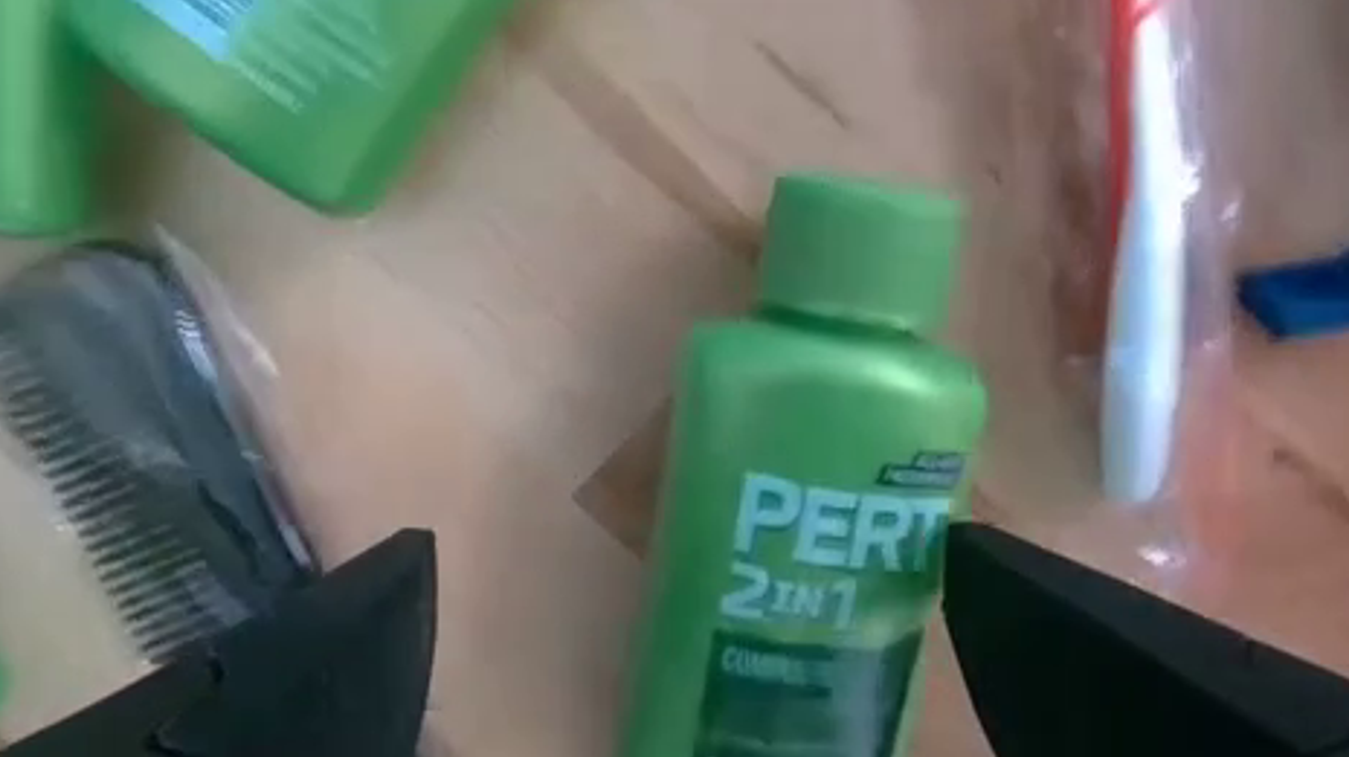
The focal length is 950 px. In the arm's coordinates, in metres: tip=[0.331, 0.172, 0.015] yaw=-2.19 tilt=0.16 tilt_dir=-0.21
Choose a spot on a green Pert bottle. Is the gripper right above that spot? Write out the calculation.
Green Pert bottle: at (828, 422)
Where the gripper would land: (709, 558)
Error right in the picture ≈ 0.013 m
Error up in the picture ≈ 0.016 m
Picture right, in the arm's axes = (cos(yaw), sin(yaw)) = (cos(-2.19), sin(-2.19)) = (-0.580, -0.814)
Picture up, in the arm's axes = (-sin(yaw), cos(yaw)) = (0.814, -0.580)
Move = error right × picture right + error up × picture up = 0.013 × (-0.580, -0.814) + 0.016 × (0.814, -0.580) = (0.005, -0.020) m
New position = tip + move = (0.331, 0.172) + (0.005, -0.020) = (0.336, 0.152) m
Distance to move = √(0.005² + (-0.020)²) = 0.021 m
Lined up (within 0.02 m)? 0.021 ≥ 0.02, so no
